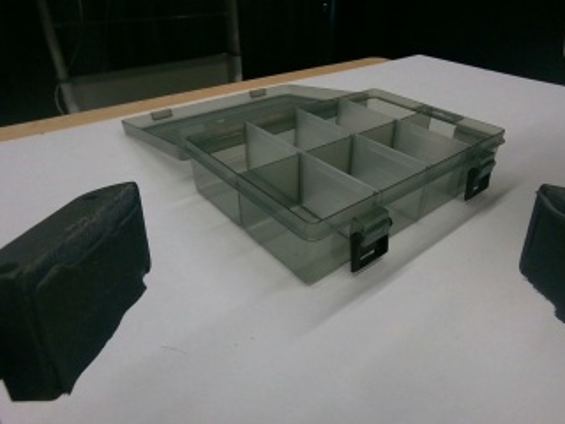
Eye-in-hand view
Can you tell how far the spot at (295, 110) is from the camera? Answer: 30.6cm
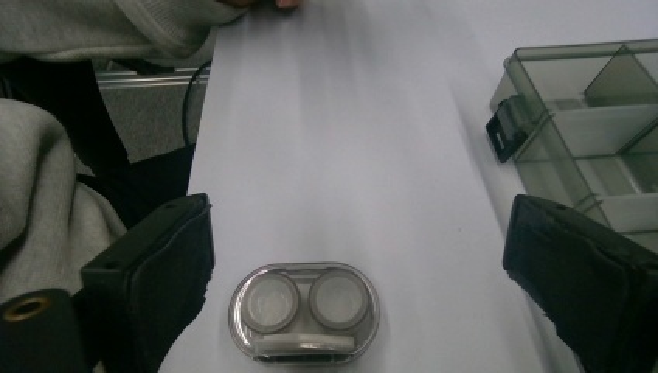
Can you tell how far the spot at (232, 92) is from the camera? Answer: 23.4cm
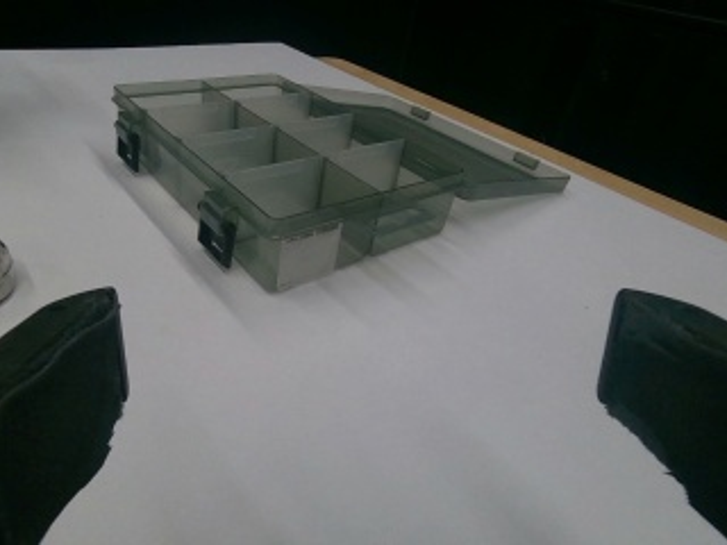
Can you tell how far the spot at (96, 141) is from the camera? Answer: 33.1cm
